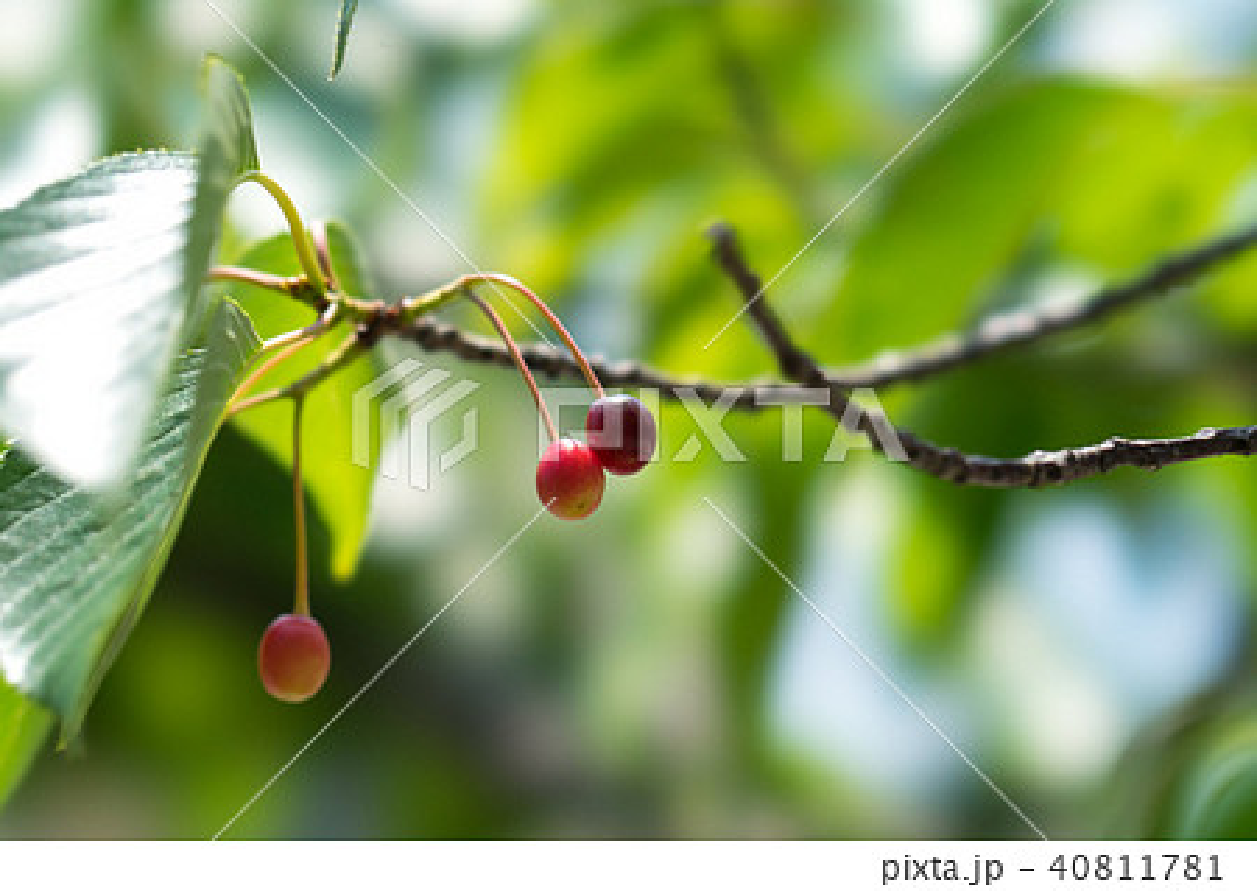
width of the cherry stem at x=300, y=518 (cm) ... 0.1
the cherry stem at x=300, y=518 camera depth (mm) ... 240
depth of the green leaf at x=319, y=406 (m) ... 0.269
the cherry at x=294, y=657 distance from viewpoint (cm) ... 23.9
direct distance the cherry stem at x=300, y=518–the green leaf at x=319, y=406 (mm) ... 31
